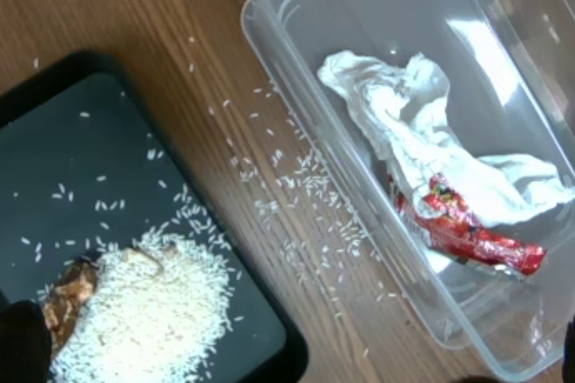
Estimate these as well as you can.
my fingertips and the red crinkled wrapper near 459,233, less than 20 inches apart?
Yep
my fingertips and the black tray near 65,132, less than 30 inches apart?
Yep
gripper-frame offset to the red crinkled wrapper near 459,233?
Right by 4.4 inches, down by 6.6 inches and forward by 10.4 inches
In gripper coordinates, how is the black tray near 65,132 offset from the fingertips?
Left by 6.8 inches, down by 3.5 inches and forward by 10.8 inches
